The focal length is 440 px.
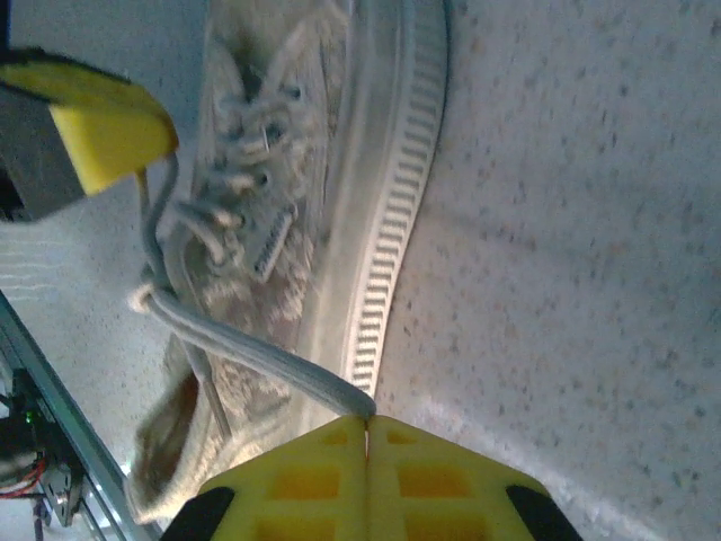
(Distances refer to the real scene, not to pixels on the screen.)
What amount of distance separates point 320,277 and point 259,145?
0.158ft

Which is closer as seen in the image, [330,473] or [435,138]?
[330,473]

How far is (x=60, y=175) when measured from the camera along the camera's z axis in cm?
17.0

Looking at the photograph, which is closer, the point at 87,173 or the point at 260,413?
the point at 260,413

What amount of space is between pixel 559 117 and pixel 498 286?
0.186 feet

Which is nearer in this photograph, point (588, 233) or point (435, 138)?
point (588, 233)

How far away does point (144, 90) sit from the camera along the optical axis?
0.194 metres

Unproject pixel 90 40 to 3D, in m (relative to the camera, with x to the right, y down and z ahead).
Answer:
(-0.228, -0.198, 0.367)

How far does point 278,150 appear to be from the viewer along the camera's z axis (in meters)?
0.145

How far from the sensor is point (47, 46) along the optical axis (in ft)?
1.430

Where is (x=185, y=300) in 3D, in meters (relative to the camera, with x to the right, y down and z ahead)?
(-0.055, 0.008, 0.136)

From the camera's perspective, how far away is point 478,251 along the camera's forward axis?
0.506 feet

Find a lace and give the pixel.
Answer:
(254,358)

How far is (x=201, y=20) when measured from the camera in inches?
10.26

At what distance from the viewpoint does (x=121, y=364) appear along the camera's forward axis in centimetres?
34.5

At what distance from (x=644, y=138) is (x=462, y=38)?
2.80 inches

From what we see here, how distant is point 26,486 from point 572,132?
1.761 feet

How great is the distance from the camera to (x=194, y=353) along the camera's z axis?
0.140m
